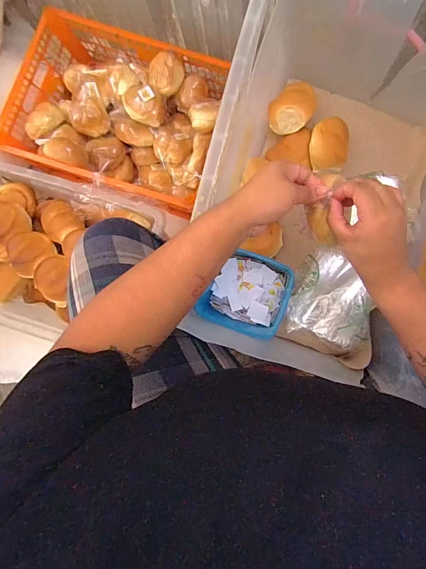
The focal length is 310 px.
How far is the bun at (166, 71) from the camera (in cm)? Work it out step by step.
Edge pixels: (166, 51), (166, 97)
Physical size ≈ 9.6 cm
Apparent size = 97 - 51 = 46 px
Depth = focal length · physical size / apparent size = 310 · 9.6 / 46 = 64.7 cm
